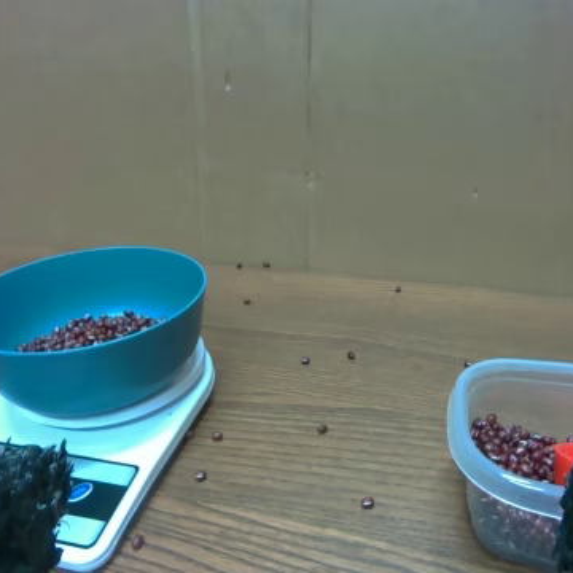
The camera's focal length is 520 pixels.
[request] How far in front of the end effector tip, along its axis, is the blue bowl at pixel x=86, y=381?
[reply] 18.5 centimeters
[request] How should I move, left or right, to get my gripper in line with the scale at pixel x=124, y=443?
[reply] Left
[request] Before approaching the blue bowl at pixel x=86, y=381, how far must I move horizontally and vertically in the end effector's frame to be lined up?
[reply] 14.2 centimeters left, then 11.0 centimeters down
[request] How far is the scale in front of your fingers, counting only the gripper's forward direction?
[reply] 19.2 centimeters
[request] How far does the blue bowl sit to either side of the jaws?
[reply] 14.2 centimeters left
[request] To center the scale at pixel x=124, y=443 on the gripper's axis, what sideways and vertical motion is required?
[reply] 13.0 centimeters left, then 16.5 centimeters down
